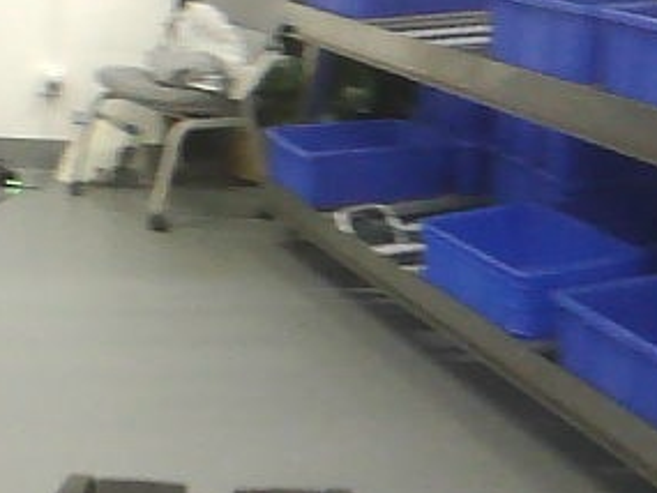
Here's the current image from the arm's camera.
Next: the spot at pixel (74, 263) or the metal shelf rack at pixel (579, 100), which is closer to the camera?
The metal shelf rack at pixel (579, 100) is nearer the lens.
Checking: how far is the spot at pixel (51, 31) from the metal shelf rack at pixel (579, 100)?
Around 2.07 metres.
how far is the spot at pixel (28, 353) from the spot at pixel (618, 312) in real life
My estimate is 1.23 metres.
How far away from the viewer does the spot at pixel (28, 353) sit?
About 2.44 metres.
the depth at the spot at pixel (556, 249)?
2.78 metres from the camera.
